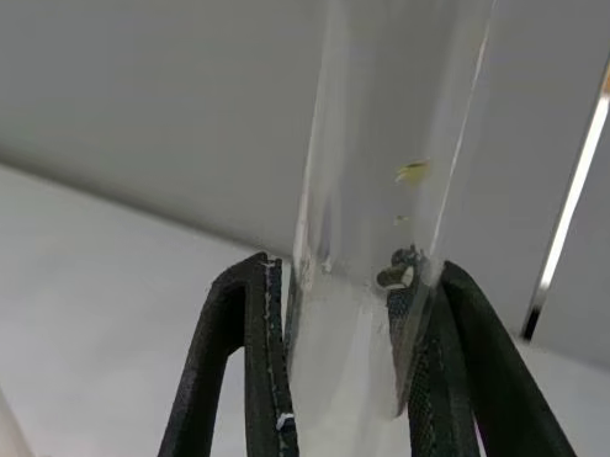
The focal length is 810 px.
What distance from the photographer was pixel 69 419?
1.070ft

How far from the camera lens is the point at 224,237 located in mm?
399

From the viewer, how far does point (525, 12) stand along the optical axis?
262 mm

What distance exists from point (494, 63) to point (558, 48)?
21 mm

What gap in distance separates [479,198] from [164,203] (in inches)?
6.44

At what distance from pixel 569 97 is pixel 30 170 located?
0.29 m

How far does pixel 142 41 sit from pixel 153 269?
0.11m

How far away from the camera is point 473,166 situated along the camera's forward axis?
0.31 metres

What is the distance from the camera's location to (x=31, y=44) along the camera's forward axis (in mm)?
370

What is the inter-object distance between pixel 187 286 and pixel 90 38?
11.9 centimetres

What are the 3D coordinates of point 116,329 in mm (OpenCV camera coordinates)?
(-86, 46, 362)

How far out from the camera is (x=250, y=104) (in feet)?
1.10

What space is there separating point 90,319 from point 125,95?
0.10 meters

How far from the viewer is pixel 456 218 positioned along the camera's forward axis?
0.33 meters

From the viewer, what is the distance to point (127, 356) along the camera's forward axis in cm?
35.1

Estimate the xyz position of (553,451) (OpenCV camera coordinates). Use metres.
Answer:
(0.040, 0.036, 0.128)

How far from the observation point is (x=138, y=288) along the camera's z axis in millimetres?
381

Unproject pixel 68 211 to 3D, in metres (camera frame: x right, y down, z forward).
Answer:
(-0.124, -0.009, 0.420)
